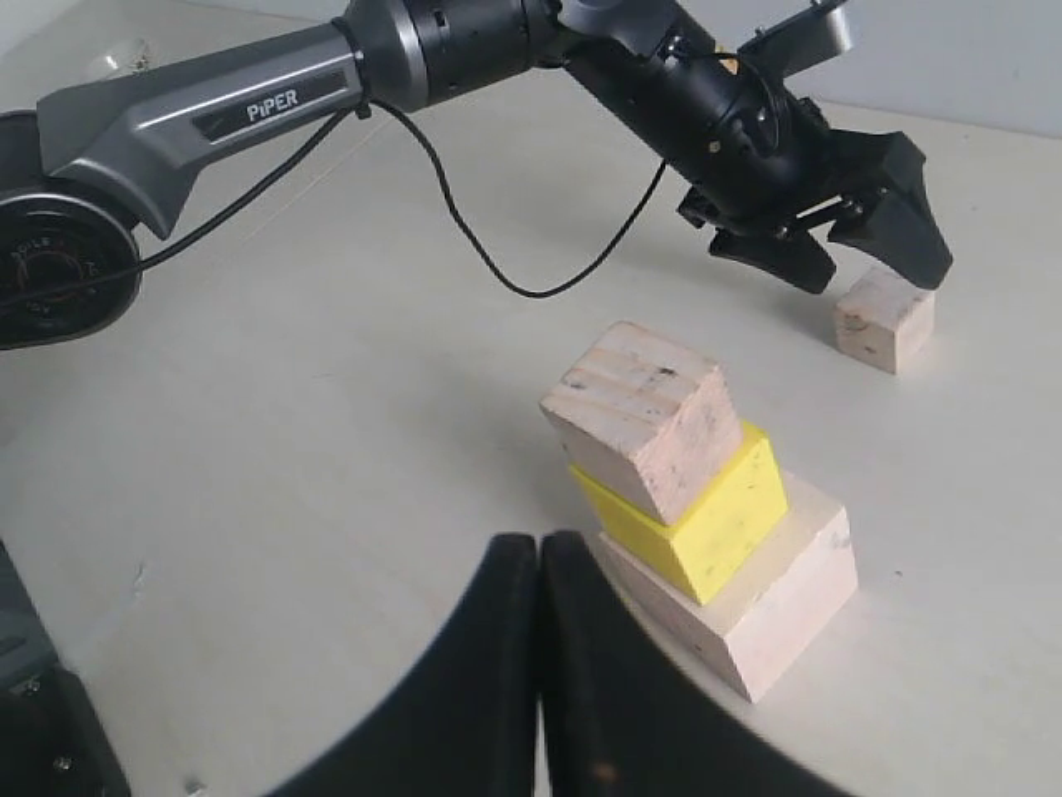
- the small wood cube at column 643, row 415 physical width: 7 centimetres
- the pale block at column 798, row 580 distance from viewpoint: 36 centimetres
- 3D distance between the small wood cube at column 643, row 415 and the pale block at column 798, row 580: 13 centimetres
